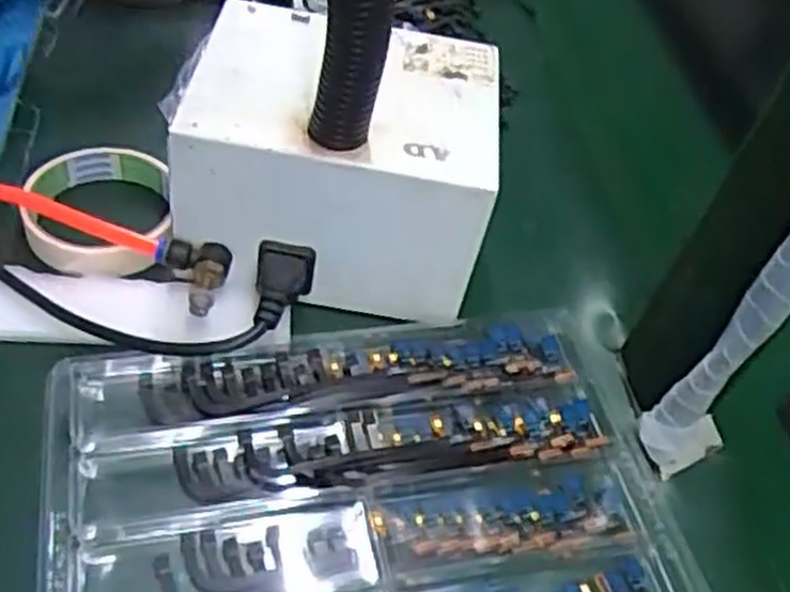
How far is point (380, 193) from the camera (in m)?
0.40
